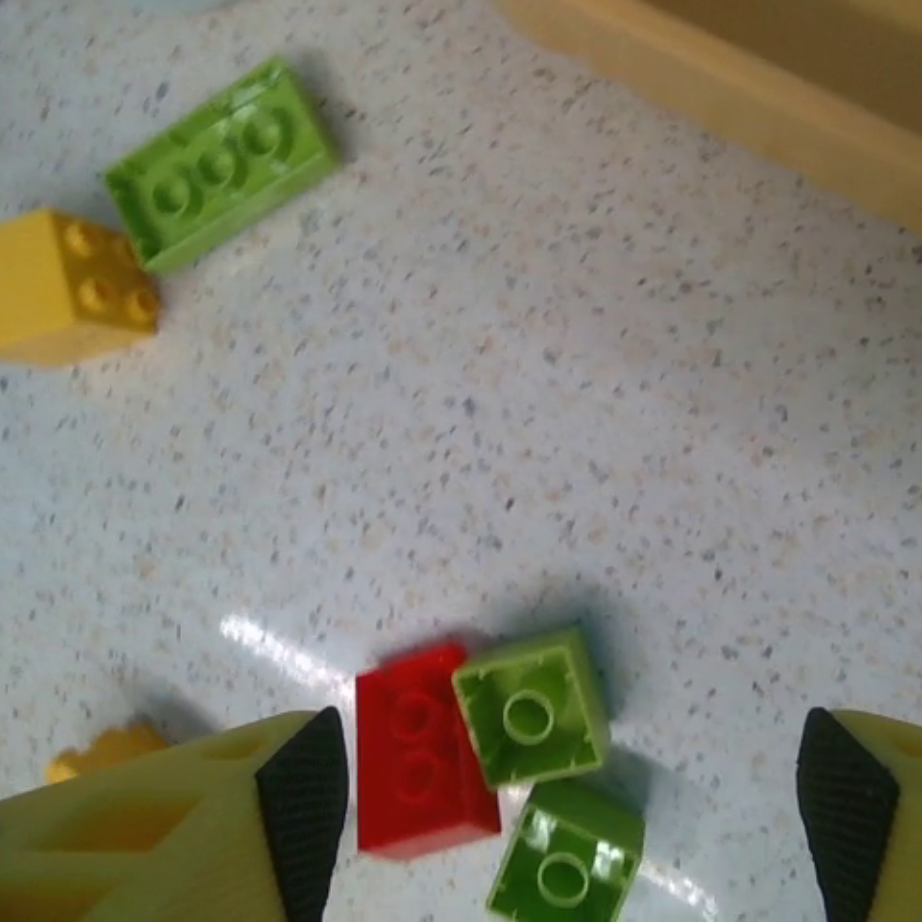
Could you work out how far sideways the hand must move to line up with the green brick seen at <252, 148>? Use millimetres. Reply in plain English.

For the fingers to line up with the green brick seen at <252, 148>, the hand should shift 88 millimetres left.

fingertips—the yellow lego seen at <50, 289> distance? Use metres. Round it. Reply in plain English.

Straight-line range from the fingertips to the yellow lego seen at <50, 289>: 0.19 metres.

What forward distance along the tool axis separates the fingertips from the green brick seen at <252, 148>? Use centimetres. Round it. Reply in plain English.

The remaining forward travel before the fingers are even with the green brick seen at <252, 148> is 16 centimetres.

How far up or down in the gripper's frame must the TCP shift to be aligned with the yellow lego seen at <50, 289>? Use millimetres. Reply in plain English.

The gripper's vertical error to the yellow lego seen at <50, 289>, expressed in its own frame, is 28 millimetres up.

